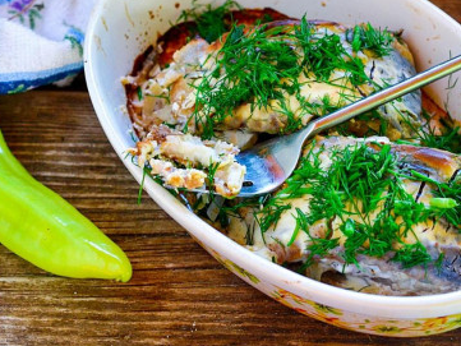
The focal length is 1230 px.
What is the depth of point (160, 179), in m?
0.514
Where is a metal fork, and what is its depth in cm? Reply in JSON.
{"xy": [290, 146], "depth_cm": 54.1}
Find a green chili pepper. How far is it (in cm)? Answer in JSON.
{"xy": [10, 192], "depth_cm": 56.9}
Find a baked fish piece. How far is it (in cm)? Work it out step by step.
Pixel: (271, 81)
Edge pixels: (128, 93), (414, 70)
Apparent size = sqrt((414 - 128)**2 + (93 - 70)**2) = 287 px
Physical size ~ 13.2 cm
Depth = focal length * physical size / apparent size = 1230 * 13.2 / 287 = 56.6 cm
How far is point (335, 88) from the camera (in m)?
0.558
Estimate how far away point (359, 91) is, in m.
0.560
